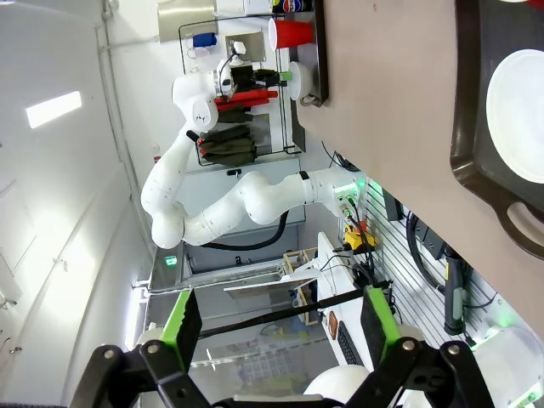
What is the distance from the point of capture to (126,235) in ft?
11.595

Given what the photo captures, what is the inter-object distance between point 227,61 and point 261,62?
369.8 centimetres

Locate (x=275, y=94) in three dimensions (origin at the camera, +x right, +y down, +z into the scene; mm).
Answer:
(-3, -1773, 4497)

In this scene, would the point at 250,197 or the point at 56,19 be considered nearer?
the point at 250,197

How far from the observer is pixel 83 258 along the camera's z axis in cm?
241.3

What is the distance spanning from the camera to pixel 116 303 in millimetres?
2835

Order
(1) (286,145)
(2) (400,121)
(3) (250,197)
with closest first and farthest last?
(2) (400,121) < (3) (250,197) < (1) (286,145)

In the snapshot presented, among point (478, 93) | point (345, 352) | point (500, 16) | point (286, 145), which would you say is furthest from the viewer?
point (286, 145)

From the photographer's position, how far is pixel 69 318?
193.7 centimetres

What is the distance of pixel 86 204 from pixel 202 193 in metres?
2.079

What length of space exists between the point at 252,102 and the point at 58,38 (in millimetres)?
2881

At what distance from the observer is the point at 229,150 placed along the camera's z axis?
4412mm

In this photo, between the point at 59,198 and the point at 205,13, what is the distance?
3129mm

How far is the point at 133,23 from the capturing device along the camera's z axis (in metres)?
3.446

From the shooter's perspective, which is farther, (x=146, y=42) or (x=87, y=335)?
(x=146, y=42)

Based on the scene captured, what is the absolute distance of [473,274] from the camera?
527 millimetres

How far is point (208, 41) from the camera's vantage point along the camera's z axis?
3.669 metres

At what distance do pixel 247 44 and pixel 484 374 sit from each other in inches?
176.80

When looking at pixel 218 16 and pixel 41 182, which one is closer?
pixel 41 182

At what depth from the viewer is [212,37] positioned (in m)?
3.673

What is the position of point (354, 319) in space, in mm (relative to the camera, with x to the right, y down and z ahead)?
(308, 424, 1130)

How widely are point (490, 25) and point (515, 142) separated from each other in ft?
0.483

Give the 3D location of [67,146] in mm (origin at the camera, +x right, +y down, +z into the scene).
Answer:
(-2002, -616, 2453)
